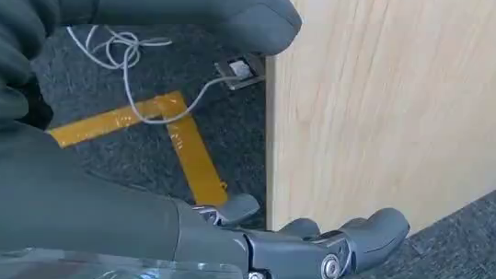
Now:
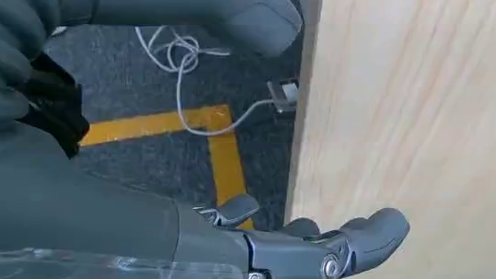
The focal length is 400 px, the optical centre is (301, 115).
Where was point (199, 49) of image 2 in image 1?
[138, 42]
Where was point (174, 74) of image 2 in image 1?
[118, 70]
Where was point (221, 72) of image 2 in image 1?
[166, 61]
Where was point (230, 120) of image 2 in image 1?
[184, 104]
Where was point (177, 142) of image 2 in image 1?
[135, 135]
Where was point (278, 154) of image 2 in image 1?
[239, 128]
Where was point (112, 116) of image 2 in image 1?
[62, 121]
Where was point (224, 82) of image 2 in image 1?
[171, 70]
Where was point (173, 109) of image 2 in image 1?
[125, 104]
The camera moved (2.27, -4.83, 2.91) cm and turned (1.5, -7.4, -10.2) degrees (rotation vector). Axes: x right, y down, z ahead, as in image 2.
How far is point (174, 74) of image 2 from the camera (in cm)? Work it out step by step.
In image 1: (118, 70)
Lens distortion: small
Without the rotation = (118, 70) rotated by (-1.5, 7.4, 10.2) degrees = (187, 57)
Shift in y = 57 - 74 = -17 px
Pixels from centre = 57 - 115 = -58 px
Depth = (focal length · move down - pixels from centre · move ahead) / shift = (400 · (-4.83) - (-58) · 2.91) / (-17) = (-1932 - (-168.78)) / (-17) = -1763.22 / (-17) = 103.7 cm
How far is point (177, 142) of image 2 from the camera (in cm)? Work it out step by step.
In image 1: (135, 135)
Lens distortion: small
Without the rotation = (135, 135) rotated by (-1.5, 7.4, 10.2) degrees = (191, 120)
Shift in y = 120 - 142 = -22 px
Pixels from centre = 120 - 115 = 5 px
Depth = (focal length · move down - pixels from centre · move ahead) / shift = (400 · (-4.83) - 5 · 2.91) / (-22) = (-1932 - 14.55) / (-22) = -1946.55 / (-22) = 88.5 cm
